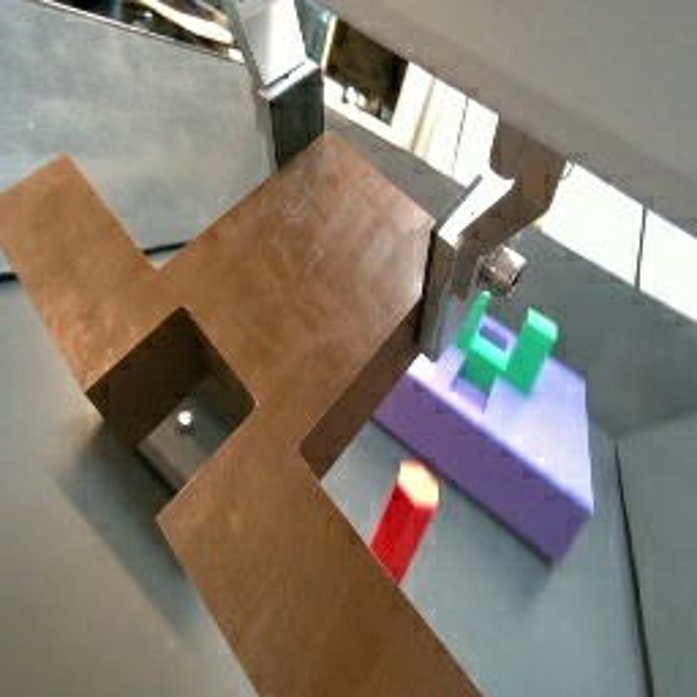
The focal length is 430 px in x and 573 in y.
closest to lens, the point at (25, 262) or the point at (170, 660):
the point at (25, 262)
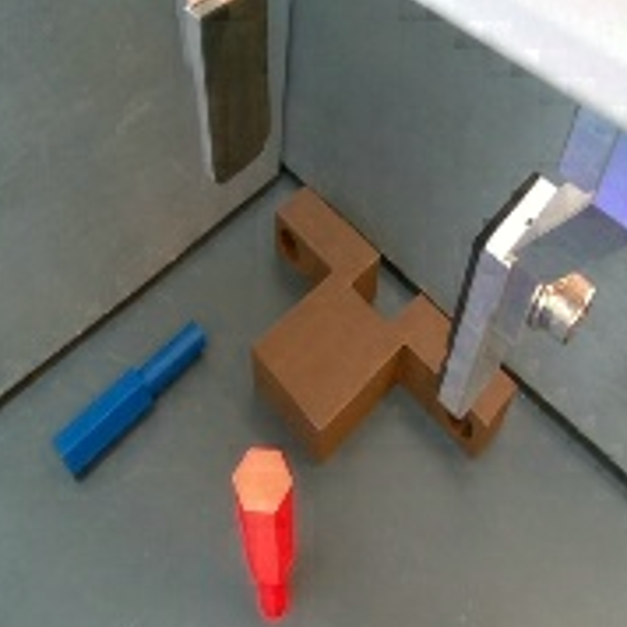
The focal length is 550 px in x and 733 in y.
closest to lens, the point at (54, 537) or the point at (318, 301):
the point at (54, 537)
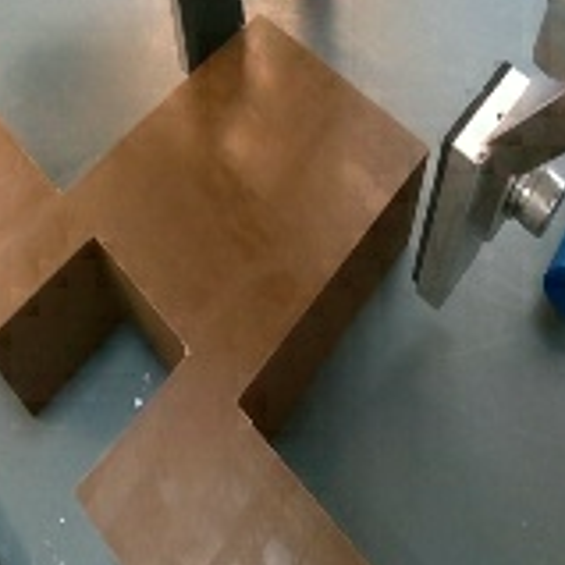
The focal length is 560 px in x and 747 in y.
closest to lens, the point at (413, 563) or the point at (367, 332):
the point at (413, 563)
